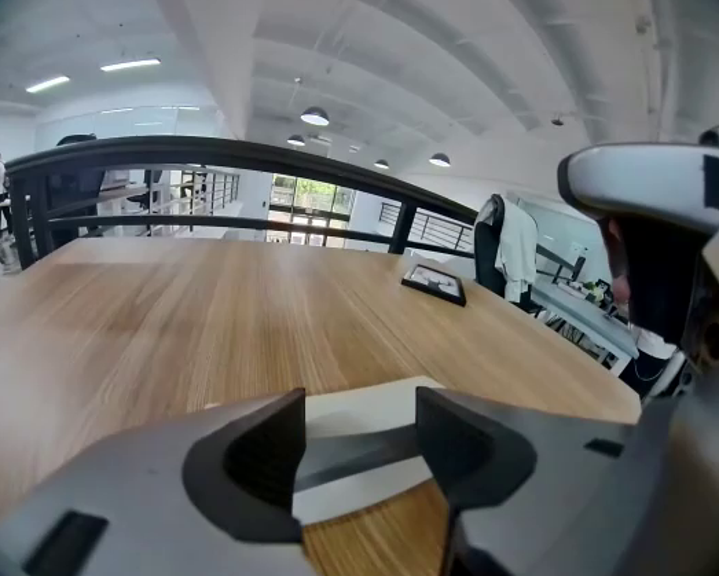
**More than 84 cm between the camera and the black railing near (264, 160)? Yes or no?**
No

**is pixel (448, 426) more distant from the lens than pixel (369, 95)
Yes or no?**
No

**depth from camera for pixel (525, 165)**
Around 341.6 cm

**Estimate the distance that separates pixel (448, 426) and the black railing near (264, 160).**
Around 68.2 cm

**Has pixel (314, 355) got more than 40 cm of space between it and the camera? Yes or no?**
No

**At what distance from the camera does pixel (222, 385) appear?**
Around 14.5 cm

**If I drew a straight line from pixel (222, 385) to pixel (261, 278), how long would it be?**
Around 22.0 cm

